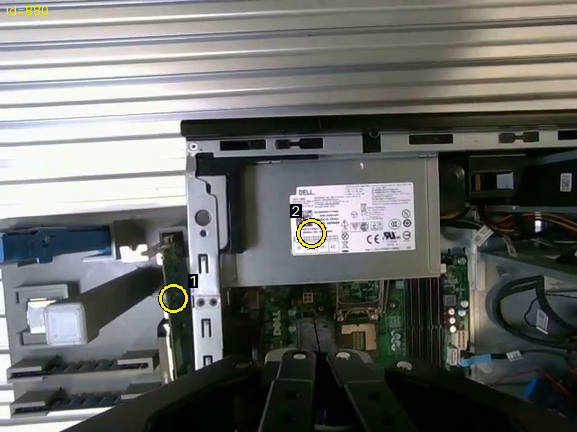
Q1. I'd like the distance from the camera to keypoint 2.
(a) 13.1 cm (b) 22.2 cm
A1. b

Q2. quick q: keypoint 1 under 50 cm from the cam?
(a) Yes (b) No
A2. a

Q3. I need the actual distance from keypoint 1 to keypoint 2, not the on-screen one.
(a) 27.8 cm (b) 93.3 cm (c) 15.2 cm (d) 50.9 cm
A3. c

